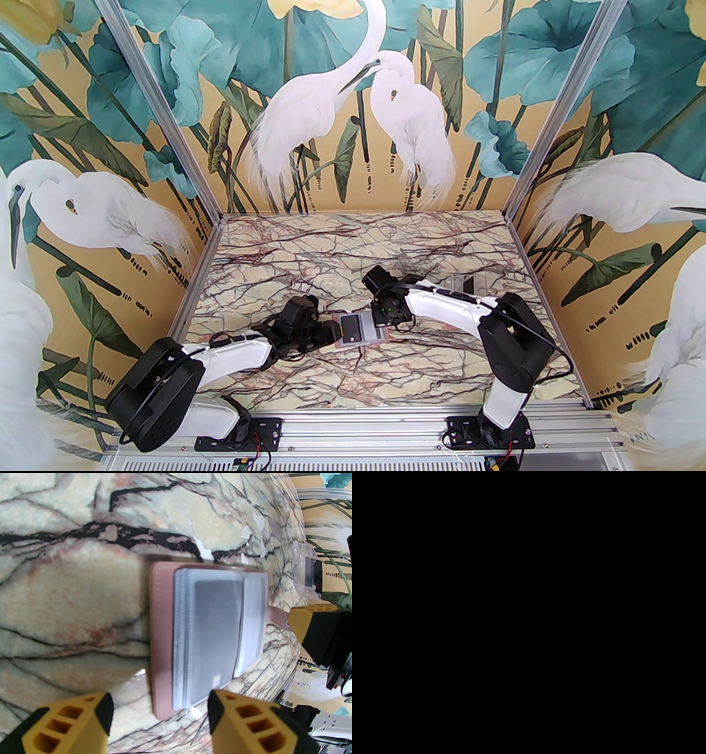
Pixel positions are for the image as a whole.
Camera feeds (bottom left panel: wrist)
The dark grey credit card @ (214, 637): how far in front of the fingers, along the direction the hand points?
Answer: 3.9 centimetres
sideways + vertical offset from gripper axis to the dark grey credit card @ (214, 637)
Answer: 4.5 centimetres right; 0.8 centimetres up
